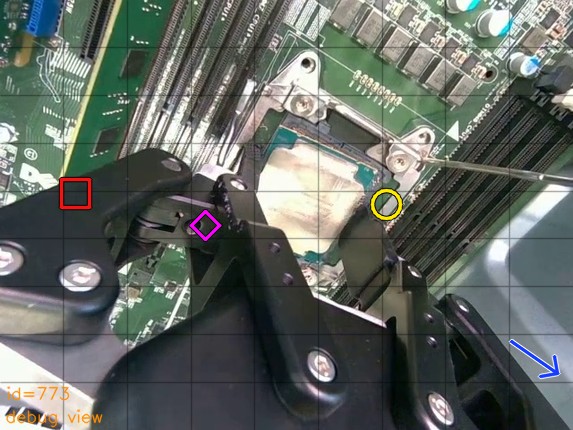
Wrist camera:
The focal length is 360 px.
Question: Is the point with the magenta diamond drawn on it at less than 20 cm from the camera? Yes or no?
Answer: yes

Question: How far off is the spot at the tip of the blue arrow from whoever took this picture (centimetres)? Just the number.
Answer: 12.4

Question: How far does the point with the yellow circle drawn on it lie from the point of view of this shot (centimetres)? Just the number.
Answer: 15.9

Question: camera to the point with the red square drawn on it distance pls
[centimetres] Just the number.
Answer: 7.5

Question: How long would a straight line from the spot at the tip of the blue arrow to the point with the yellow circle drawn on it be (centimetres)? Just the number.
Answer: 8.6

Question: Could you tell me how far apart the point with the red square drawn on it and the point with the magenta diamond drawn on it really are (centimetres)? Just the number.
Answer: 3.7

